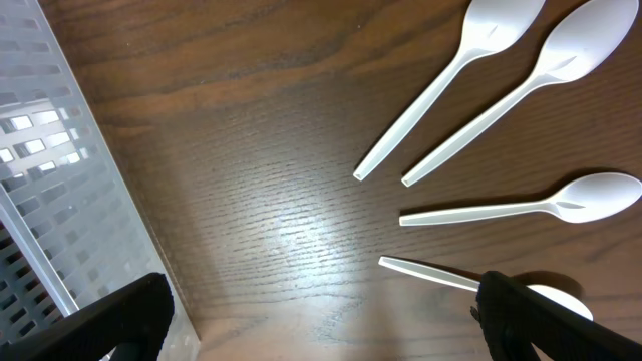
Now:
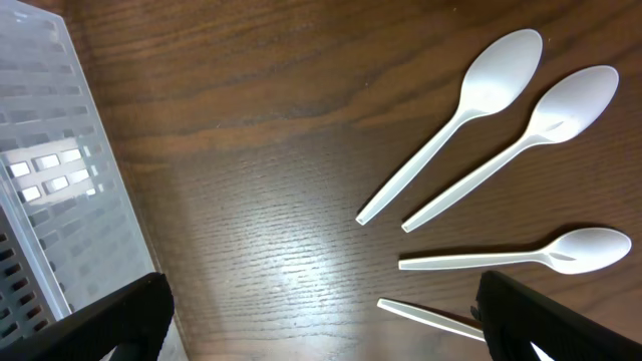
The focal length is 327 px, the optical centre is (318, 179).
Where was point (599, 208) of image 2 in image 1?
[610, 151]
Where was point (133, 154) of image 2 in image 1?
[116, 118]
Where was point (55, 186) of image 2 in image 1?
[30, 149]
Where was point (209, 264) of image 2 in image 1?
[204, 229]
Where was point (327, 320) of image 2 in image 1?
[328, 280]
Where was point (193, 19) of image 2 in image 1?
out of view
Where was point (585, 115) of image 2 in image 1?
[599, 49]
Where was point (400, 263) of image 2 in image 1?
[401, 219]
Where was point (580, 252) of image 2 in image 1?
[589, 199]
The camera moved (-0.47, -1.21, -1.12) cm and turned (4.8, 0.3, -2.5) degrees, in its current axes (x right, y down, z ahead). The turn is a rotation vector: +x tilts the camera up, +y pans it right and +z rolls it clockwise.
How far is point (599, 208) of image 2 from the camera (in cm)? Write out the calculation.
Match in image 1: (610, 151)
Lens distortion: small
Without the rotation = (610, 151) rotated by (-4.8, -0.3, 2.5) degrees = (607, 191)
Shift in y = 191 - 208 = -17 px
Pixels from centre = 191 - 179 = 12 px
Depth = (focal length × move down - pixels from centre × move ahead) / shift = (327 × (-1.21) - 12 × (-1.12)) / (-17) = (-395.67 - (-13.44)) / (-17) = -382.23 / (-17) = 22.5 cm
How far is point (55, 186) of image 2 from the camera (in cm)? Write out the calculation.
Match in image 1: (30, 149)
Lens distortion: small
Without the rotation = (30, 149) rotated by (-4.8, -0.3, 2.5) degrees = (30, 164)
Shift in x = 30 - 55 = -25 px
Pixels from centre = 30 - 318 = -288 px
Depth = (focal length × move right - pixels from centre × move ahead) / shift = (327 × (-0.47) - (-288) × (-1.12)) / (-25) = (-153.69 - 322.56) / (-25) = -476.25 / (-25) = 19.1 cm
